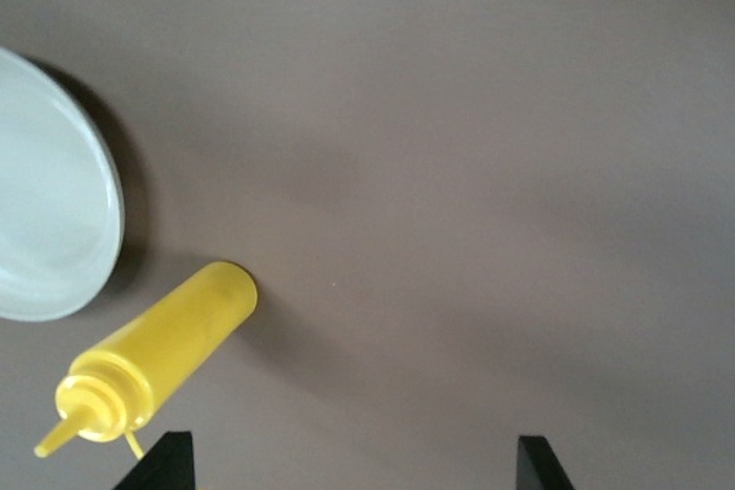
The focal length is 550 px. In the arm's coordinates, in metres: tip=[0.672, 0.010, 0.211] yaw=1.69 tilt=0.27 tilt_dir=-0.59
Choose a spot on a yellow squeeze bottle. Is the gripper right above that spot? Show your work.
Yellow squeeze bottle: at (123, 379)
Where the gripper would land: (433, 239)
Gap right in the image: about -0.137 m
Gap up in the image: about -0.036 m
Image right, in the arm's axes = (cos(yaw), sin(yaw)) = (cos(1.69), sin(1.69)) = (-0.119, 0.993)
Image up, in the arm's axes = (-sin(yaw), cos(yaw)) = (-0.993, -0.119)
Move = gap right * image right + gap up * image up = -0.137 * (-0.119, 0.993) + (-0.036) * (-0.993, -0.119) = (0.052, -0.132) m
Target = tip + move = (0.672, 0.010) + (0.052, -0.132) = (0.724, -0.122) m
Length of the move = sqrt(0.052^2 + (-0.132)^2) = 0.142 m
Lined up (within 0.02 m)? 0.142 >= 0.02, so no
